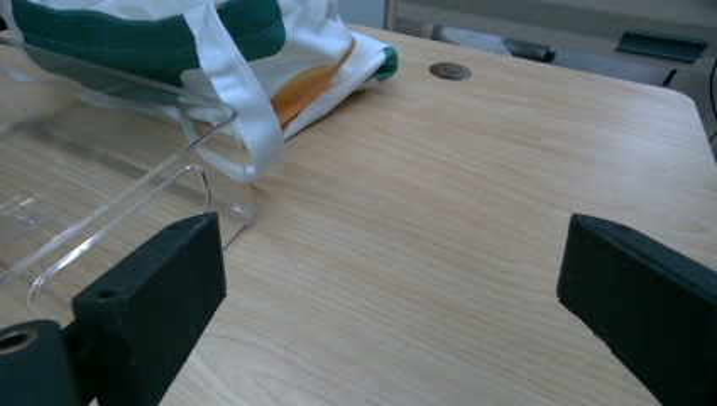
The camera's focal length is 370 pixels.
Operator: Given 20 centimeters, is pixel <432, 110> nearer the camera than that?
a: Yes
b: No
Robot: b: No
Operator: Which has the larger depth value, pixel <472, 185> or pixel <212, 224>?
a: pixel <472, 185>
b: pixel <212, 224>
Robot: a: pixel <472, 185>
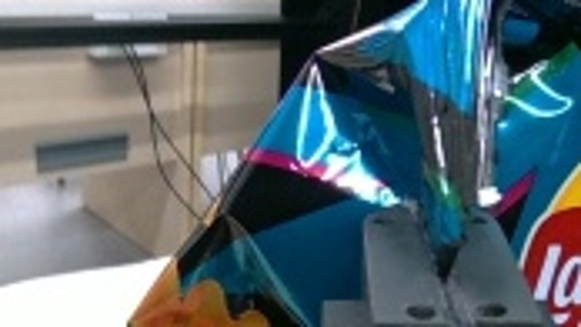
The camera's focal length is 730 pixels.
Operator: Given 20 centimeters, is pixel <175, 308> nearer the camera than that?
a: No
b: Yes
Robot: b: Yes
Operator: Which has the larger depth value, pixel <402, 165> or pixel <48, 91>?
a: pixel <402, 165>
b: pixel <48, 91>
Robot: b: pixel <48, 91>
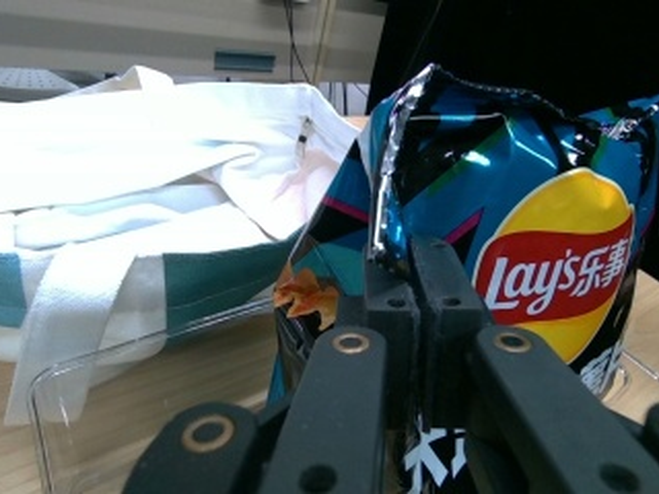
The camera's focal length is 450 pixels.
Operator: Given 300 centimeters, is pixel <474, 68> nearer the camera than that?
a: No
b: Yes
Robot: b: Yes
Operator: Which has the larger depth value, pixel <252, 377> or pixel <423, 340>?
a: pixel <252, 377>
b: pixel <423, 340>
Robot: a: pixel <252, 377>
